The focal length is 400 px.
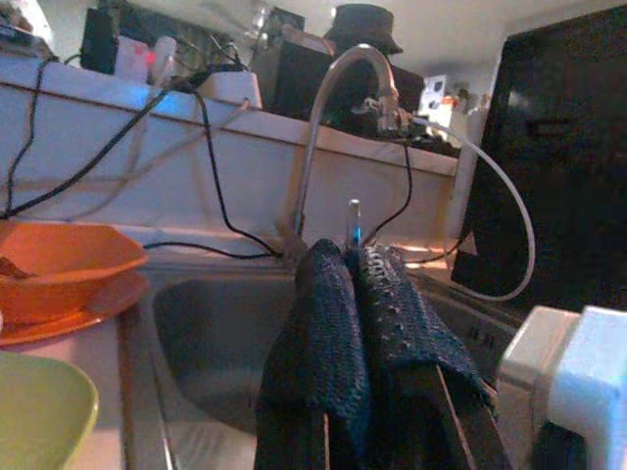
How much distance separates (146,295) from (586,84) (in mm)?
632

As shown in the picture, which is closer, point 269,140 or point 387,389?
point 387,389

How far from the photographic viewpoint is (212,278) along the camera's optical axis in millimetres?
530

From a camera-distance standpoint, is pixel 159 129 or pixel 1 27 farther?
pixel 159 129

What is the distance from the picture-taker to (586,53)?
0.54 m

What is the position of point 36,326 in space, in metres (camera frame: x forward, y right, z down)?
(0.304, -0.215, 0.068)

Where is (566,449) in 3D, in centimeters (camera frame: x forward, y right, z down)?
(10.2, 6.5, 5.5)

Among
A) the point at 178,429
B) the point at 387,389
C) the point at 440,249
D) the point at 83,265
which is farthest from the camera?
the point at 440,249

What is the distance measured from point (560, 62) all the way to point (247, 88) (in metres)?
0.46

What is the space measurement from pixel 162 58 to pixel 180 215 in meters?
0.22

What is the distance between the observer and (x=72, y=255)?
395 millimetres

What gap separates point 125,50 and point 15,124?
17.3cm

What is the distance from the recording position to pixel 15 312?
28.6cm

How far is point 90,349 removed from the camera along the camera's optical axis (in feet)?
1.00

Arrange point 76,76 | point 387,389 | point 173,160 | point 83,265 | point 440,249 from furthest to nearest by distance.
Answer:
point 440,249 > point 173,160 > point 76,76 > point 83,265 > point 387,389

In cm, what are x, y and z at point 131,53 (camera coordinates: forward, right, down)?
(54.0, -25.3, -25.6)

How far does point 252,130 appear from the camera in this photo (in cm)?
58.2

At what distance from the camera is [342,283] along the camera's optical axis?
7.6 centimetres

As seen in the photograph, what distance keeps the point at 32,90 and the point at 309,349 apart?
54.9 cm

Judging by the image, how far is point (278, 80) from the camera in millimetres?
685

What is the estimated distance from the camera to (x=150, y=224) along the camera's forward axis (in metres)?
0.57

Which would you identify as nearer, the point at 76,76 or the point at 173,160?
the point at 76,76

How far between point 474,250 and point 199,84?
0.51 m
